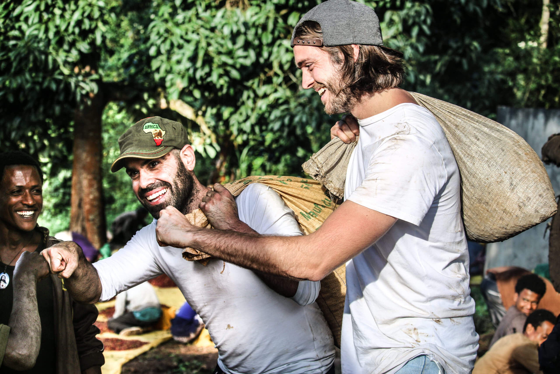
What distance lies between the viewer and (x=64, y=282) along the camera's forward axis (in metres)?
2.25

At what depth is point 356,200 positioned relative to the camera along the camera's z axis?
1.53 metres

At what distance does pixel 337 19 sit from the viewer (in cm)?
176

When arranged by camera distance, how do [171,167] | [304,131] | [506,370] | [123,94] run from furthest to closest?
1. [123,94]
2. [304,131]
3. [506,370]
4. [171,167]

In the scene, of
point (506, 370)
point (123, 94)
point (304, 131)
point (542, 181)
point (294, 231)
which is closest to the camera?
point (542, 181)

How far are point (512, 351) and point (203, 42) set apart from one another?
4112 mm

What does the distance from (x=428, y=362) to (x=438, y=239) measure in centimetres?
39

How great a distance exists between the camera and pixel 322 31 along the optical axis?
5.77 ft

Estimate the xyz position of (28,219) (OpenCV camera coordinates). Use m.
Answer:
(-1.35, 0.17, 2.77)

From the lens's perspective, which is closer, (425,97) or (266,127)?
(425,97)

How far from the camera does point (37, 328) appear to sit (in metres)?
2.03

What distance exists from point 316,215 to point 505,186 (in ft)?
2.71

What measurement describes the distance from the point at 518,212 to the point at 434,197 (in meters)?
0.33

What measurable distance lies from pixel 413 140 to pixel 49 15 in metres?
5.36

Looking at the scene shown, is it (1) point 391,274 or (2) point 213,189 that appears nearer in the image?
(1) point 391,274

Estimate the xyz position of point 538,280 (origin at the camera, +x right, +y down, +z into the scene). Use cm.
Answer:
(262, 95, 522)

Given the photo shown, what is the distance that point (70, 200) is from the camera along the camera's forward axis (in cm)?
1184

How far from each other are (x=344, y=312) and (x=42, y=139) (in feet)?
18.1

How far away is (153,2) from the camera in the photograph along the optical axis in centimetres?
855

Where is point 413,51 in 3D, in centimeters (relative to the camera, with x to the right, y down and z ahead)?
(162, -165, 629)

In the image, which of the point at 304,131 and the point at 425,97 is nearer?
the point at 425,97

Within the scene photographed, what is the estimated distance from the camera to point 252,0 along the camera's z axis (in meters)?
5.53

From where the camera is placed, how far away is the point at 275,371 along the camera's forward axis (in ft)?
7.16
